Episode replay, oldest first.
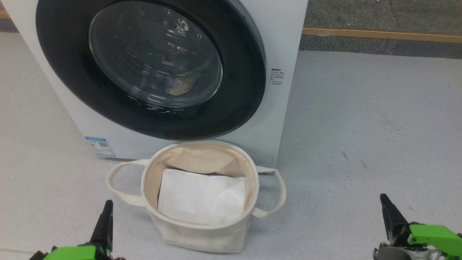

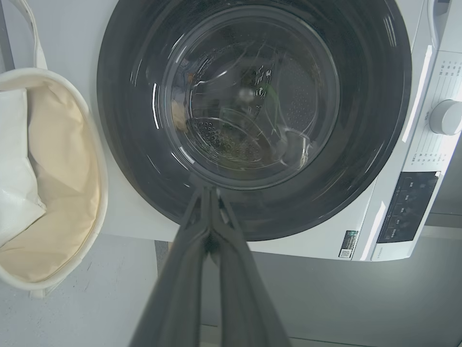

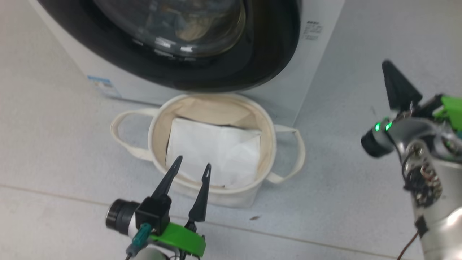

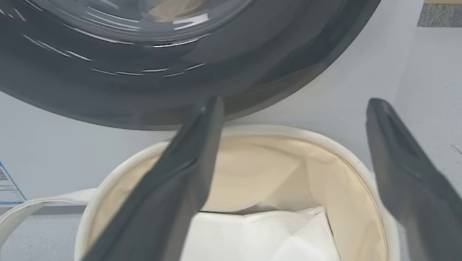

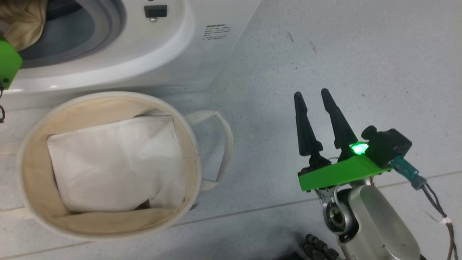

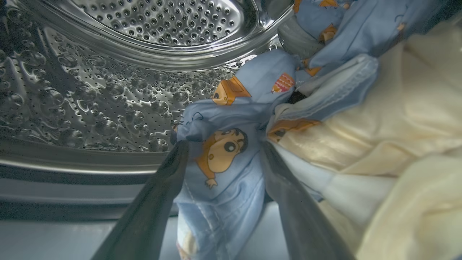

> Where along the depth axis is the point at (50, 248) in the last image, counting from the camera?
approximately 10.3 centimeters
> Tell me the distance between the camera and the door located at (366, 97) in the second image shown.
approximately 37.5 centimeters
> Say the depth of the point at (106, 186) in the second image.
approximately 46.3 centimeters
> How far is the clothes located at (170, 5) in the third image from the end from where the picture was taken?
approximately 42.4 centimeters
